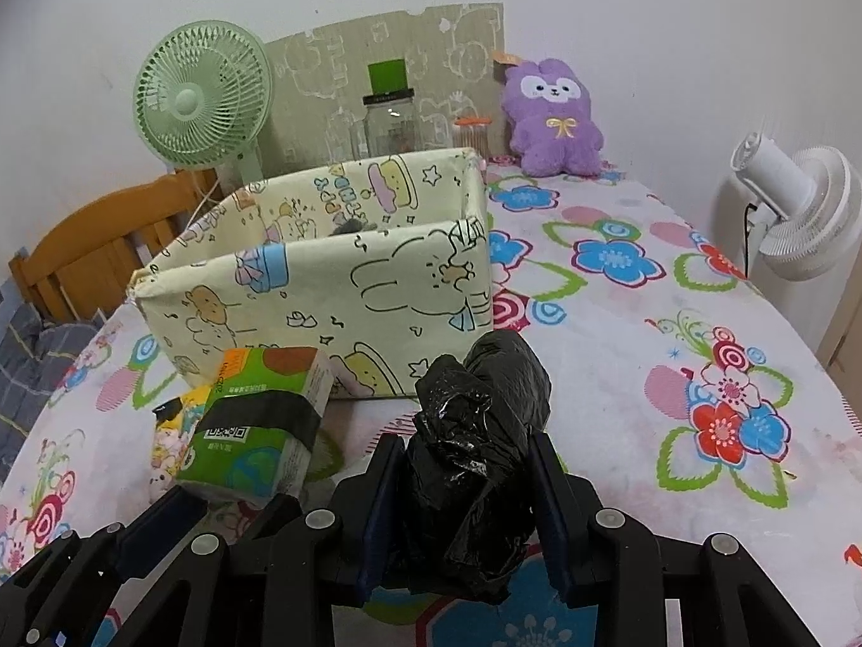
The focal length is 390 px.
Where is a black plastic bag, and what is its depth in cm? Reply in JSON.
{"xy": [465, 497], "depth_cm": 9.1}
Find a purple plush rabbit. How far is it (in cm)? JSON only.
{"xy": [546, 104], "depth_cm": 46.8}
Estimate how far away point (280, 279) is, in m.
0.15
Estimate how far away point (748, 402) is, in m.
0.18
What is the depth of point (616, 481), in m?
0.16
